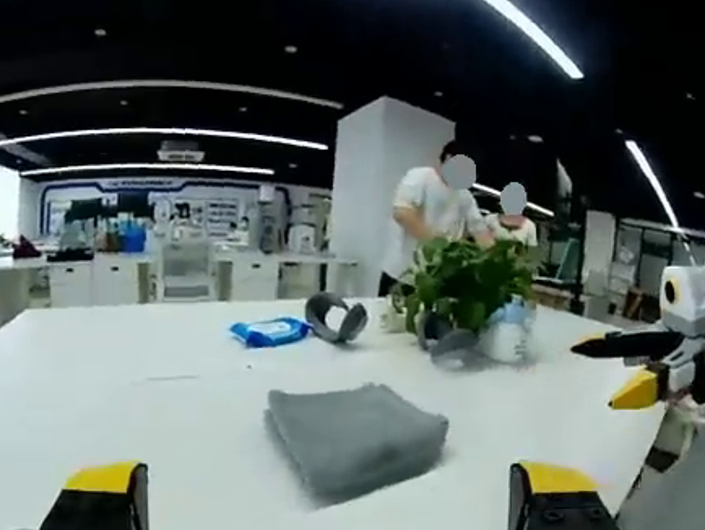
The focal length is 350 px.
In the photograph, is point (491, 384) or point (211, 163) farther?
point (211, 163)

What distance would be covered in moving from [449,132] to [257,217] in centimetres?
248.8

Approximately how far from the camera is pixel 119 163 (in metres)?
5.087

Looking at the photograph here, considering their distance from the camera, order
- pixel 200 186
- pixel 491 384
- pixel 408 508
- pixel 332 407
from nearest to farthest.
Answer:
pixel 408 508
pixel 332 407
pixel 491 384
pixel 200 186

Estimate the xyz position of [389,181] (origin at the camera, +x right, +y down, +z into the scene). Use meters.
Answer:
(0.382, -0.884, 3.535)

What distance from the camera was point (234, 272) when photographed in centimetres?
283.6

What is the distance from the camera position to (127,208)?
5.228 m

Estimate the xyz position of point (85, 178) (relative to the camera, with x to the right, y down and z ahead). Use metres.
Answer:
(-4.944, -1.843, 4.876)

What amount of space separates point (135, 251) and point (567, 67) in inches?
168.11

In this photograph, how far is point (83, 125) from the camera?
3.773 meters

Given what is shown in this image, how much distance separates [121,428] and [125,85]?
439.9 cm

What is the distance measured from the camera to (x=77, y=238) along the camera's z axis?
10.636 ft

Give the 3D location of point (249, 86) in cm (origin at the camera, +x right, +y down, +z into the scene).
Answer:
(-119.6, -217.4, 360.9)

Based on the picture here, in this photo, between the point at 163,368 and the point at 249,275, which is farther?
the point at 249,275

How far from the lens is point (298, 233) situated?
3988mm

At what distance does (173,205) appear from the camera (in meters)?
5.621

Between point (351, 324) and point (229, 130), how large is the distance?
503.3 centimetres

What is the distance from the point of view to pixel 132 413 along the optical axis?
14.76 inches

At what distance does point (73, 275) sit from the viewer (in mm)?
2058

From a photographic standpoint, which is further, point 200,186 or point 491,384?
point 200,186

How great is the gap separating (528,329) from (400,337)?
0.341 metres

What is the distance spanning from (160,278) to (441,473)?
279.2 centimetres

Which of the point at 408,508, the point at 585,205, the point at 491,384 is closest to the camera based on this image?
the point at 408,508
